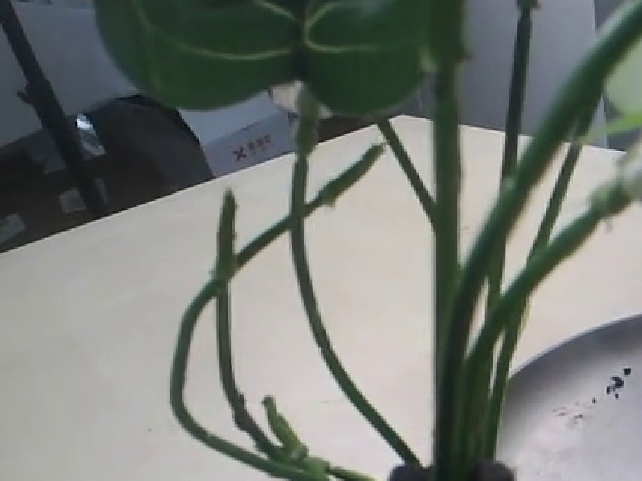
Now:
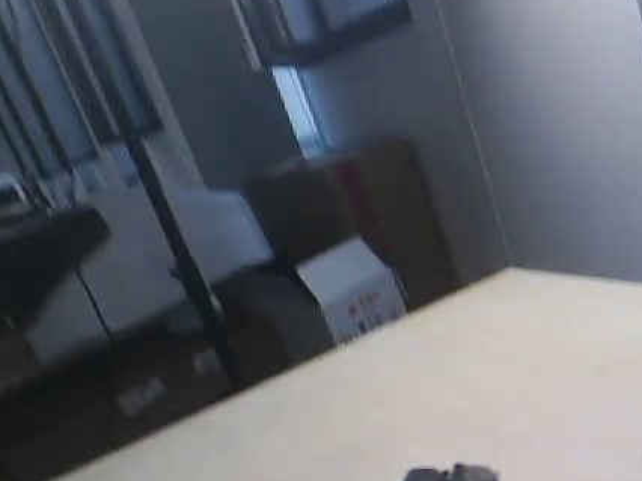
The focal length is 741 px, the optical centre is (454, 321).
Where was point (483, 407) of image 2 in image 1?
[334, 261]
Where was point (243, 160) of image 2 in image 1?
out of view
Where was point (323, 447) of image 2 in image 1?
[146, 297]
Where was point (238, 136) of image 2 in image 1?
out of view
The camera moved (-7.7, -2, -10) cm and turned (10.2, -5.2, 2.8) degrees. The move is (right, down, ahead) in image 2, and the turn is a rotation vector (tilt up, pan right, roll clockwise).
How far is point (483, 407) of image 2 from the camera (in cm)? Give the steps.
Same point in image 1: (334, 261)
Lens distortion: small
Without the rotation = (334, 261) rotated by (-10.2, 5.2, -2.8) degrees = (403, 398)
Parallax in x = 403 − 483 = -80 px
Pixels from centre = 403 − 454 = -51 px
Depth = (focal length × move right − pixels from centre × move ahead) ÷ parallax = (741 × (-7.7) − (-51) × (-10)) ÷ (-80) = (-5705.7 − 510) ÷ (-80) = -6215.7 ÷ (-80) = 77.7 cm
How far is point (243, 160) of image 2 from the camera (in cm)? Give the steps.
Same point in image 1: out of view, so can't triangulate
Estimated depth ≈ 231.8 cm
